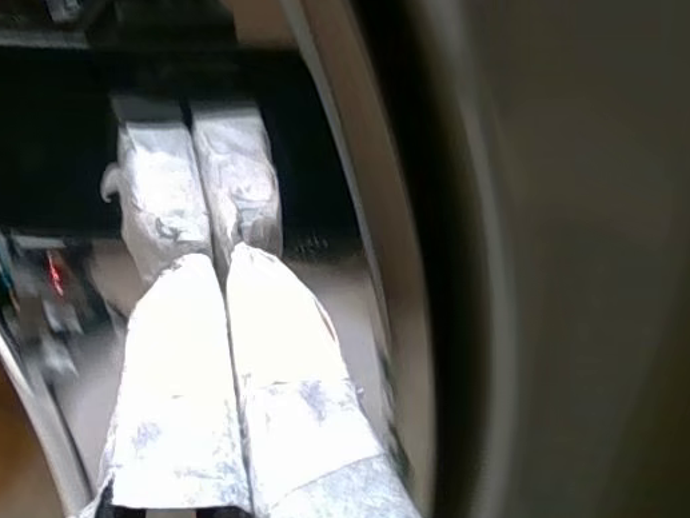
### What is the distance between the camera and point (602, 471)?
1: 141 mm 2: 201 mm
2

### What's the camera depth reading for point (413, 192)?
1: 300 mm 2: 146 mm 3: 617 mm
2

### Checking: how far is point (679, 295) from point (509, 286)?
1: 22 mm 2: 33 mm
2

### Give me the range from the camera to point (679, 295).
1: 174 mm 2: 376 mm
1

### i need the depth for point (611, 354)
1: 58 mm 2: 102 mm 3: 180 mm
3

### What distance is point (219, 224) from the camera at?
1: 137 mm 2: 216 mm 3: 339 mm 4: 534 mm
1

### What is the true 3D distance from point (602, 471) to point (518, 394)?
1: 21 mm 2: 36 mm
2

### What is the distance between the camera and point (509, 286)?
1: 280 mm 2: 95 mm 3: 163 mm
3

